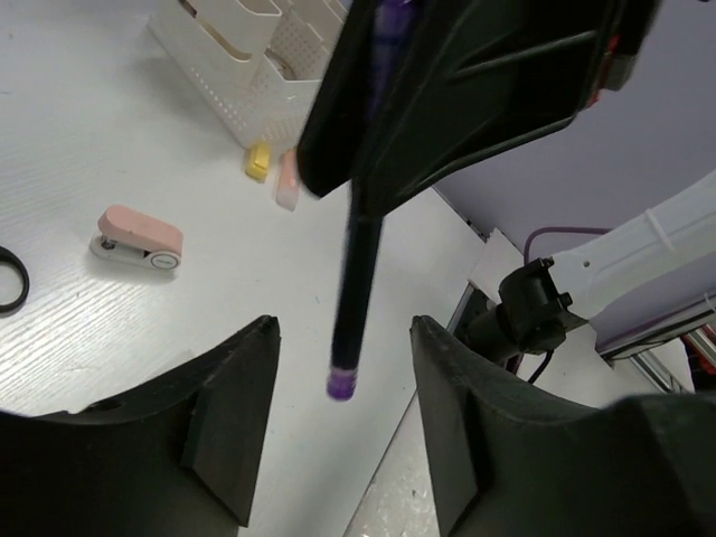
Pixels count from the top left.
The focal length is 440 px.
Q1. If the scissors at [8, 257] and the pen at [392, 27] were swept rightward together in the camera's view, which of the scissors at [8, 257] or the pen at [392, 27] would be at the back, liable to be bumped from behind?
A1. the scissors

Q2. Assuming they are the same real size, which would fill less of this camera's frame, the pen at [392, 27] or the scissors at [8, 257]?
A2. the scissors

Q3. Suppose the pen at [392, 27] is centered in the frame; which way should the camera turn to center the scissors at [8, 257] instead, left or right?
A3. left

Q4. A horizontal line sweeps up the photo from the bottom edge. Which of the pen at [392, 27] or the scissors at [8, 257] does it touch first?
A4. the scissors

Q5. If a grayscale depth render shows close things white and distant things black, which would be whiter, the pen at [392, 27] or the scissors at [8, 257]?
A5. the pen

